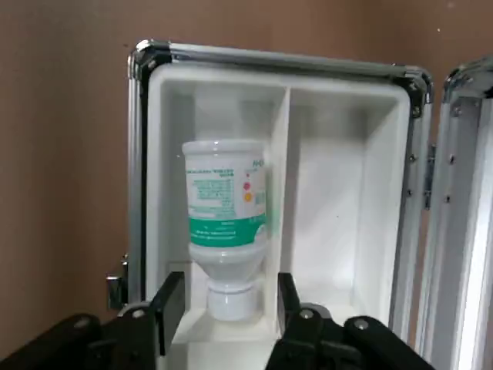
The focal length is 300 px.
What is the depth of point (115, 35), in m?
0.244
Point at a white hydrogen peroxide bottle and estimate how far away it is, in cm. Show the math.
Position in the image: (225, 169)
Edges: (222, 140), (234, 320)
Span in the image = √((234 − 222)² + (320 − 140)²) = 180 px
True span ≈ 9.7 cm
Depth = focal length × true span / span in the image = 300 × 9.7 / 180 = 16.2 cm
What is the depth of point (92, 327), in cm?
10.2
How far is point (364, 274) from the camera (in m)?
0.198
